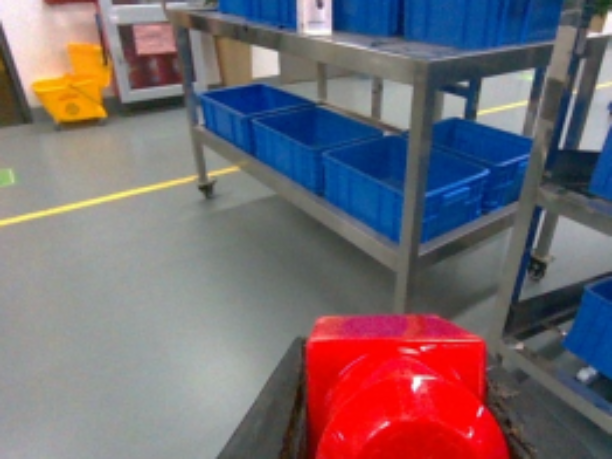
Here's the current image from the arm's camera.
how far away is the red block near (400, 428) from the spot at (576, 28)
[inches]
Straight-line distance, the spot at (576, 28) to the red block near (400, 428): 37.9 inches.
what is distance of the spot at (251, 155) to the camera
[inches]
The range from the camera to the spot at (251, 155) is 76.9 inches.
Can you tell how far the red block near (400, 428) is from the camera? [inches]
The range from the camera to the red block near (400, 428) is 2.5 inches.
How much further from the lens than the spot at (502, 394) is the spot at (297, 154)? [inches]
The depth gap between the spot at (502, 394) and the farther spot at (297, 154) is 62.4 inches.
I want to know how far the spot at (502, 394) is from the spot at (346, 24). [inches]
The vector from the spot at (502, 394) to the spot at (346, 24) has a length of 64.8 inches.
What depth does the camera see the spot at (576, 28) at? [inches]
The depth of the spot at (576, 28) is 32.2 inches.
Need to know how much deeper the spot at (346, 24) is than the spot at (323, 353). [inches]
The extra depth of the spot at (346, 24) over the spot at (323, 353) is 58.4 inches.
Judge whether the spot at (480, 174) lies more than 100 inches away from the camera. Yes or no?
no
